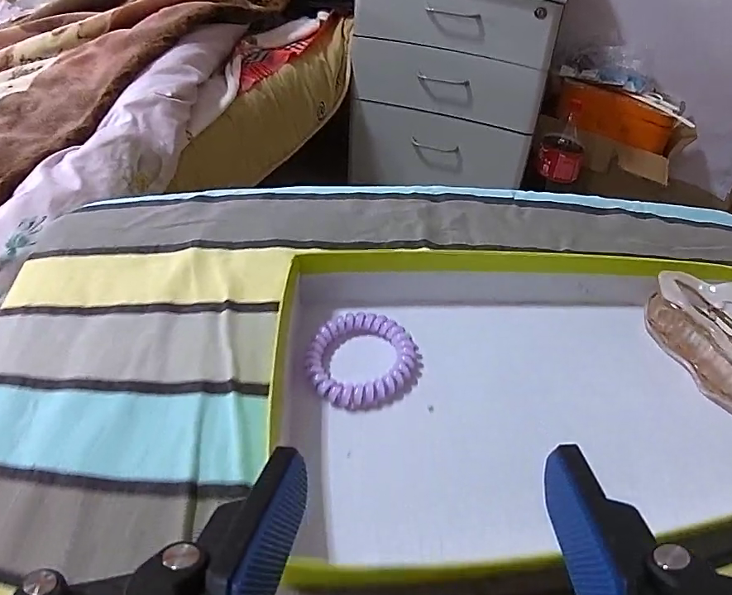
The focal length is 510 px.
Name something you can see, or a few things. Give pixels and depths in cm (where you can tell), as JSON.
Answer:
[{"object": "purple spiral hair tie", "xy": [363, 360]}, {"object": "green-rimmed tray", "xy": [279, 368], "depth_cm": 20.6}]

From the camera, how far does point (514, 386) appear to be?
233mm

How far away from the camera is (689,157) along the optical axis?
1209mm

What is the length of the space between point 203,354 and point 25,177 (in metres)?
0.409

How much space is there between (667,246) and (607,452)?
19.4cm

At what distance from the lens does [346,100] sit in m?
1.029

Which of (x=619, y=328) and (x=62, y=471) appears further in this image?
(x=619, y=328)

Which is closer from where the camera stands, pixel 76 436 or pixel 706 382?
pixel 76 436

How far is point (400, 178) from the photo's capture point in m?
1.113

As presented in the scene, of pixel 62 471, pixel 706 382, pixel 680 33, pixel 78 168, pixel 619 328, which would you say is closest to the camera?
pixel 62 471

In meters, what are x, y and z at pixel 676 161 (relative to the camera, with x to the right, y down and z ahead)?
(0.885, -0.409, 1.236)

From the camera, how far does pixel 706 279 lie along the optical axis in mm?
266

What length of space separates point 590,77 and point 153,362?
1.210 m

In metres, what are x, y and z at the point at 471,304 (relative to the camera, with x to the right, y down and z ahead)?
(0.057, 0.003, 0.270)

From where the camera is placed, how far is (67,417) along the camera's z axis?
21.4cm

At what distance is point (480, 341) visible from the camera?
0.252 metres

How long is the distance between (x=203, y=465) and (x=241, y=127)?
678 millimetres

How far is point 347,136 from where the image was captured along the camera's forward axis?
113.0 centimetres
